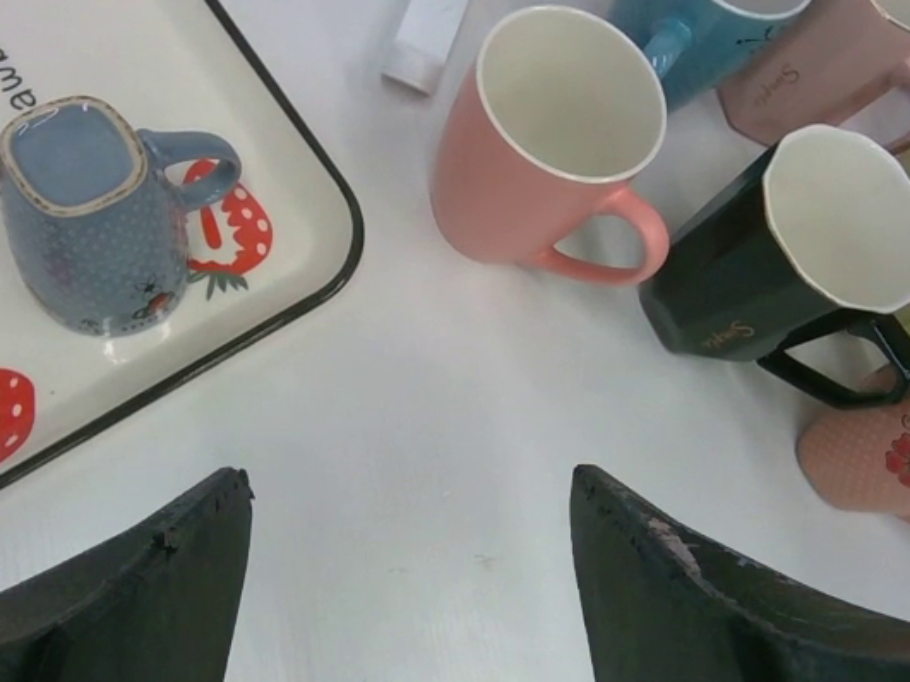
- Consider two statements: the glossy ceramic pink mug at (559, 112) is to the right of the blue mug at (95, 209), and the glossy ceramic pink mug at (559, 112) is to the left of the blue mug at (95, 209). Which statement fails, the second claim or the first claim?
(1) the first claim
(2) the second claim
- 2
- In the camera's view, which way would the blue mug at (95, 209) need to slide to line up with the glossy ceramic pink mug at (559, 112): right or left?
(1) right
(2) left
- 1
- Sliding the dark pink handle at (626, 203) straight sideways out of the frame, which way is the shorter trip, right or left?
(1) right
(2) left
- 1
